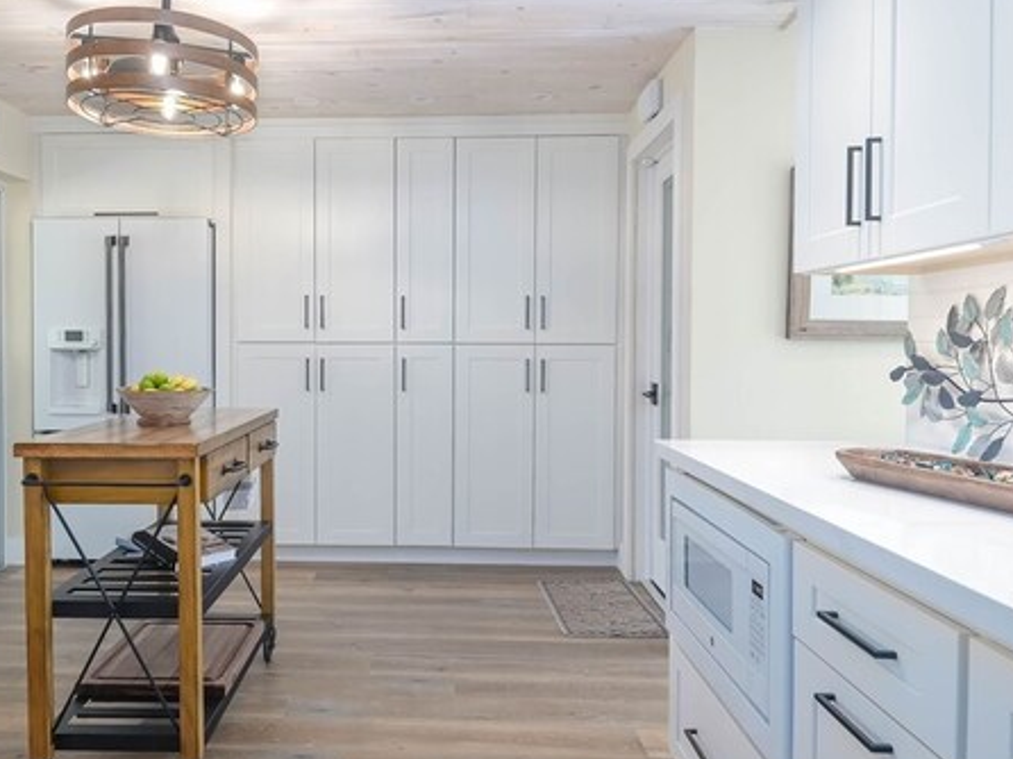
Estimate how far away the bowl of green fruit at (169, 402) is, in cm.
236.1
